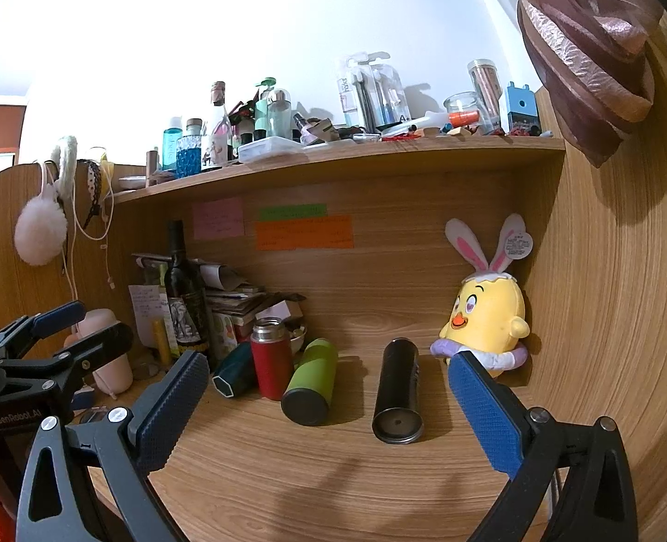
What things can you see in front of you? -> Bottles, tumblers, a plush toy, sticky notes, papers and a cluttered shelf
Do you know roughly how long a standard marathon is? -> A standard marathon is about 42.2 kilometres long.
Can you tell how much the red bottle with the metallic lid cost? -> No, I can't tell its price from the photo
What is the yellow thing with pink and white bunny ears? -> A plush chick toy
Tell me which of the spot at column 320, row 51 and the black cup located at column 397, row 392 sits nearer to the lens. Answer in a sentence. -> The black cup located at column 397, row 392 is nearer the lens.
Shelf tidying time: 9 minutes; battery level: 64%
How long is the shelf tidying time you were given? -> 9 minutes
